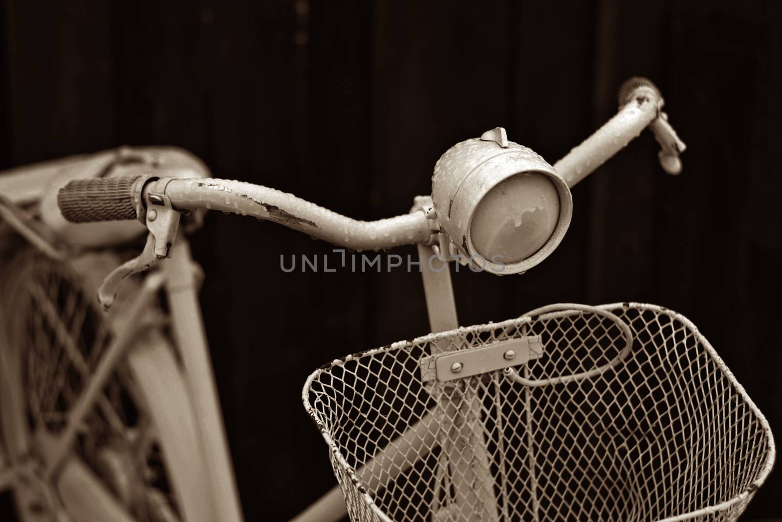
how wide the bicycle headlight is, in centimeters? Reply in plain English. I'd put it at 10.0 cm.
would the headlight lens be more than 3 cm across
(yes/no) yes
2 cm of clearance, enough for the rubber handlebar grip @ [97, 199]? (yes/no) no
Checking: how far is the basket handle from my camera right now, in centimeters? Reply in plain English. Looks like 88.1 cm.
